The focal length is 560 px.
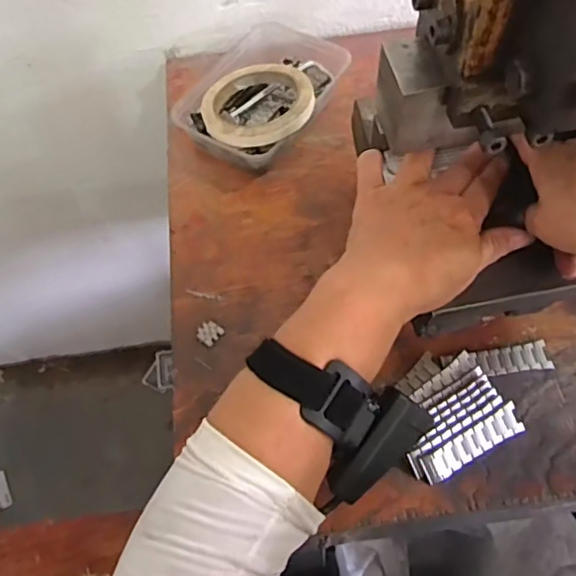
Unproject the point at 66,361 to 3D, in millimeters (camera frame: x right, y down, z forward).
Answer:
(-486, 161, 1226)

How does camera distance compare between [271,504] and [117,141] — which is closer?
[271,504]

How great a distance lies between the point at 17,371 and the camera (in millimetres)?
1213

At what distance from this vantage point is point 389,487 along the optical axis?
14.98 inches

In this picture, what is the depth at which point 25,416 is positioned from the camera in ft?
3.84

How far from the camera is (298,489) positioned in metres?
0.28

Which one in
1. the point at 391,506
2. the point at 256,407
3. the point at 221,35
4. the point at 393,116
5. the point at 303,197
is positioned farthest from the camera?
the point at 221,35

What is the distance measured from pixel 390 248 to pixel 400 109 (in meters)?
0.08

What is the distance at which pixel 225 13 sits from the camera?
1.951 ft

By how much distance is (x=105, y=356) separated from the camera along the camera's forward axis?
1.22m

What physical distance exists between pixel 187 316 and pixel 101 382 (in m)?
0.83

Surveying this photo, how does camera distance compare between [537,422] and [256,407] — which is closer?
[256,407]

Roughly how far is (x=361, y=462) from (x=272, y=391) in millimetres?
73

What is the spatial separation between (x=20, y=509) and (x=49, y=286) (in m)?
0.44

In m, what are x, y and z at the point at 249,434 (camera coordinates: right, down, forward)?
(-0.019, 0.073, 0.280)

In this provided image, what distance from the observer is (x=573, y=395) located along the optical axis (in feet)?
1.34

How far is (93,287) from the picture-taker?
42.30 inches

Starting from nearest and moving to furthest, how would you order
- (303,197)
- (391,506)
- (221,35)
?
1. (391,506)
2. (303,197)
3. (221,35)

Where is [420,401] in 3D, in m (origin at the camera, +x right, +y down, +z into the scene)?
(0.096, 0.082, 0.406)

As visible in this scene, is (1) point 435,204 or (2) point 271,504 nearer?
(2) point 271,504

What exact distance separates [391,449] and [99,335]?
935mm

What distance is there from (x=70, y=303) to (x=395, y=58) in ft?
3.01

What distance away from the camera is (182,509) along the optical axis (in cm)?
26.9
